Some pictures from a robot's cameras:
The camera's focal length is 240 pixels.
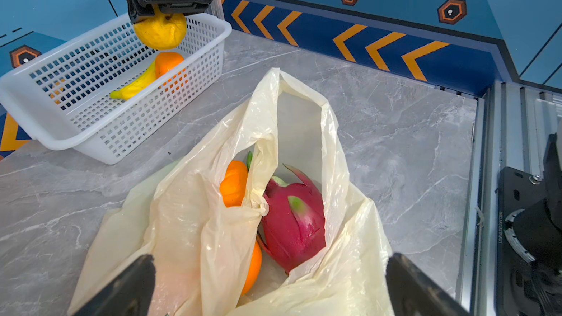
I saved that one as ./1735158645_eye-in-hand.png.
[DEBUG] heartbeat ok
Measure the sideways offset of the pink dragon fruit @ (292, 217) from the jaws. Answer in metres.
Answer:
Right by 0.024m.
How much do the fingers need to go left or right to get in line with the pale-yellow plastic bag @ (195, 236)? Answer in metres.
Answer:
Left by 0.059m.
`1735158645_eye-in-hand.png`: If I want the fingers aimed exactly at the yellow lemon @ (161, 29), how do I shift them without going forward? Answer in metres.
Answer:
Left by 0.150m, up by 0.054m.
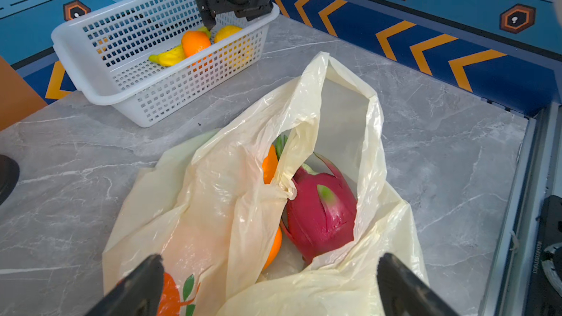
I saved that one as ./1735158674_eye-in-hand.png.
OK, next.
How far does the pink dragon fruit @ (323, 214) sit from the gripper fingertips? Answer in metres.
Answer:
0.163m.
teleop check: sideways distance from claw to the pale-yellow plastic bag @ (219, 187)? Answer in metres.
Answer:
Left by 0.040m.
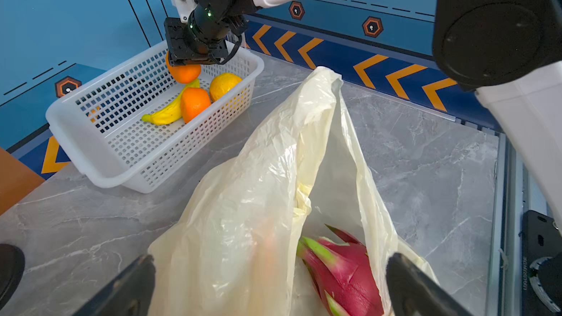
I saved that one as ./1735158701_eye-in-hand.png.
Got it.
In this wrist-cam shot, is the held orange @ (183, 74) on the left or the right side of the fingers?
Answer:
Left.
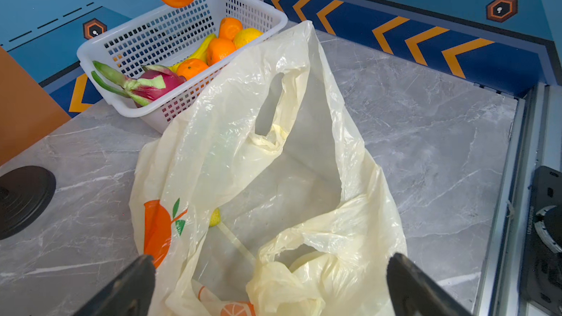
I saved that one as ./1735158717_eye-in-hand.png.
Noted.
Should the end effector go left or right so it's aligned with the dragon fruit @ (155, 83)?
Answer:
Left.
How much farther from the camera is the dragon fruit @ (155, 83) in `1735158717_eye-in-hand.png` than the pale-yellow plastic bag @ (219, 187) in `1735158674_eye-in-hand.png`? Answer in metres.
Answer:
0.182m.
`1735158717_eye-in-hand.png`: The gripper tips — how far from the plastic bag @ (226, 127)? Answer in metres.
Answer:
0.159m.
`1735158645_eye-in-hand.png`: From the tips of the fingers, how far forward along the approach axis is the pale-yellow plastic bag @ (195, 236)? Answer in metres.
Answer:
0.077m.
